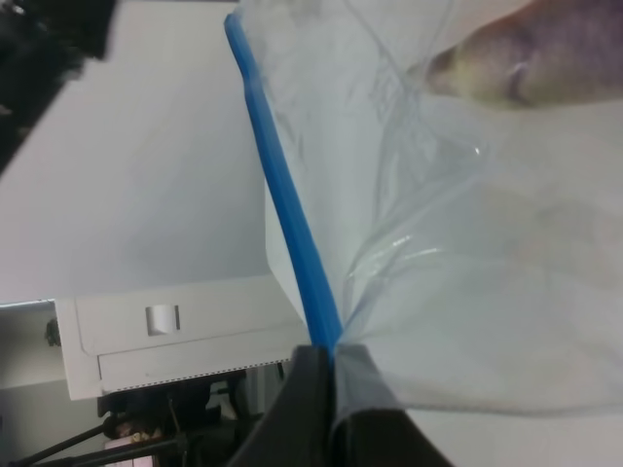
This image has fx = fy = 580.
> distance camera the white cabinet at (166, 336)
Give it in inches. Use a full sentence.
The estimated depth of the white cabinet at (166, 336) from the camera is 48.6 in.
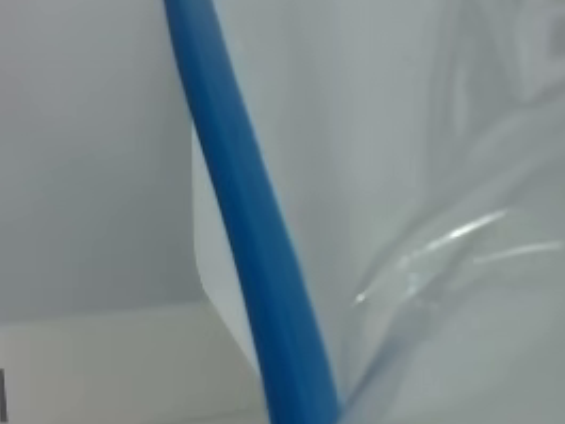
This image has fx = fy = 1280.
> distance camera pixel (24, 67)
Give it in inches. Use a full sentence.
The estimated depth of pixel (24, 67) from the camera is 28.2 in.
